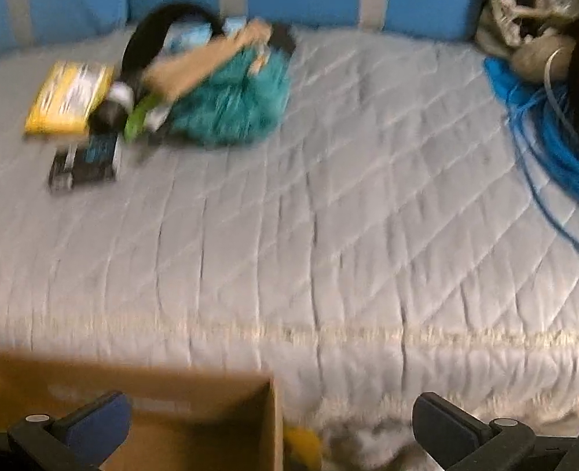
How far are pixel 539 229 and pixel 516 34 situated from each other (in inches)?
14.63

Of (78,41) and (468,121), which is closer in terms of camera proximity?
(468,121)

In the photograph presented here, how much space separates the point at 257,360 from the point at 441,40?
0.608 meters

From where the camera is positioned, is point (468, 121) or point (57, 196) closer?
point (57, 196)

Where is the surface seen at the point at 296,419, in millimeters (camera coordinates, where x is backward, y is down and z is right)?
(-363, 163, 7)

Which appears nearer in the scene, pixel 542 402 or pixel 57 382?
pixel 57 382

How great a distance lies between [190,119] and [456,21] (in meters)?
0.497

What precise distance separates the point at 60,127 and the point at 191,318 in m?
0.305

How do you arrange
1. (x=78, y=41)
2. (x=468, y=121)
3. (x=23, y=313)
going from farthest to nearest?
(x=78, y=41) > (x=468, y=121) > (x=23, y=313)

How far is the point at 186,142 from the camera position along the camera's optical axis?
46.4 centimetres

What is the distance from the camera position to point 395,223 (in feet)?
1.278

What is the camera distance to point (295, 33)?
2.090ft

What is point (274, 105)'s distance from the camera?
0.419 meters

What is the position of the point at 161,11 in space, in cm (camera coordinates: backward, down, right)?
(-48.9, -29.3, -15.8)

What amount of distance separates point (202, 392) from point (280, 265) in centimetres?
12.3

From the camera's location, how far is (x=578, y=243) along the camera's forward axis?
0.386 meters

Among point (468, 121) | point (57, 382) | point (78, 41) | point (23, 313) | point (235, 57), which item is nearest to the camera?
point (57, 382)

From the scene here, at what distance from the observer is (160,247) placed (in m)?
0.367

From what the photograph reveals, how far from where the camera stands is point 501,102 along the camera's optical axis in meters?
0.550

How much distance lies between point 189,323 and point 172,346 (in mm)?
24

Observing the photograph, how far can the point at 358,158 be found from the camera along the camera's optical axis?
17.40 inches

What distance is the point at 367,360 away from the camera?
13.12 inches

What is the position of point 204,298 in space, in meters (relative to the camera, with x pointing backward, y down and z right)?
(-0.346, 0.051, -0.069)
